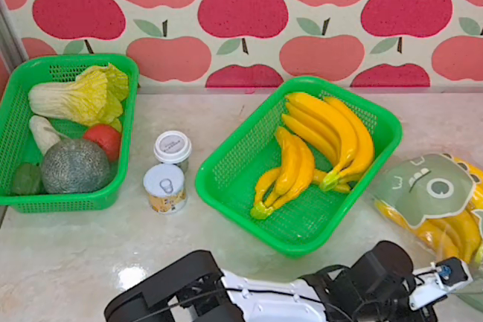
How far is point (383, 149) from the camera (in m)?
1.01
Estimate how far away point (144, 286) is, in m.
0.54
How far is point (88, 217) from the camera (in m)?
1.04
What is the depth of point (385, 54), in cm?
120.7
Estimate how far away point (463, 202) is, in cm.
93.1
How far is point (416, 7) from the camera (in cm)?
111.7
